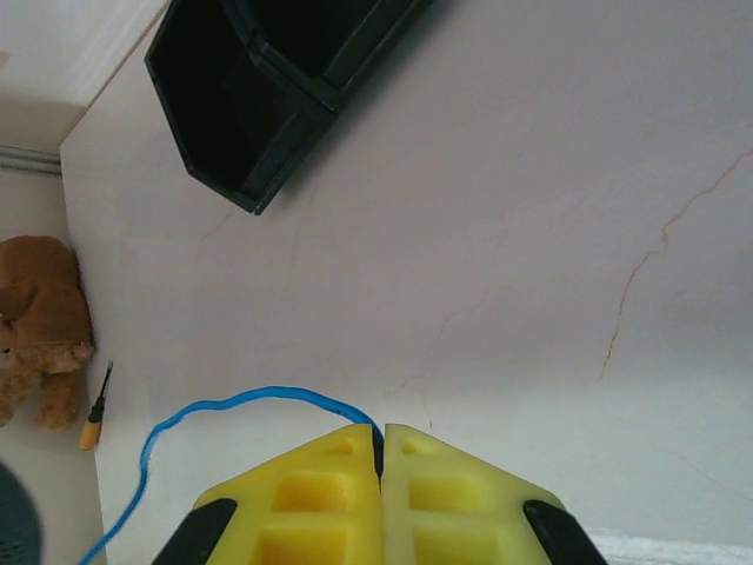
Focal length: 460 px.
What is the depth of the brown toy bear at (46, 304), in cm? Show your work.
Physical span: about 30.0 cm
Edge pixels: (46, 237), (46, 429)
Span in pixels = 429 - 237 = 192 px
Distance = focal length * physical span / span in pixels = 460 * 30.0 / 192 = 71.9 cm
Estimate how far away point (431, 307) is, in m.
0.327
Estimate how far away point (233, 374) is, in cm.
48.4
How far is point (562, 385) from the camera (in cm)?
27.1
